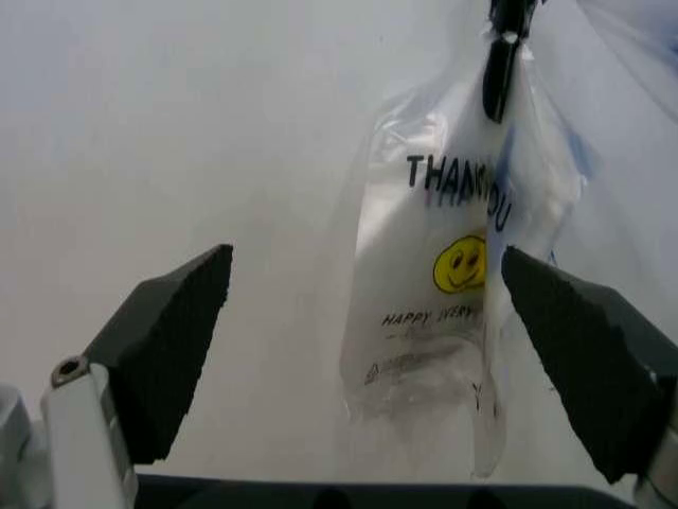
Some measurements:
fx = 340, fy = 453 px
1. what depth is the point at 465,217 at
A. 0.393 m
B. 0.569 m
A.
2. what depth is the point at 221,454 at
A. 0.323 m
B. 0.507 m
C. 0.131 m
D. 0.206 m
B.
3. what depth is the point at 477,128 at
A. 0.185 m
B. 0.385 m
B.
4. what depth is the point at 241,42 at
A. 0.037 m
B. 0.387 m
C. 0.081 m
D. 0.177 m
B.
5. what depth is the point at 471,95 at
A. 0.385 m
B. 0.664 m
A.
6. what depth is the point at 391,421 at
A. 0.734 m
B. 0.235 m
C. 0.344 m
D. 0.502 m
D.
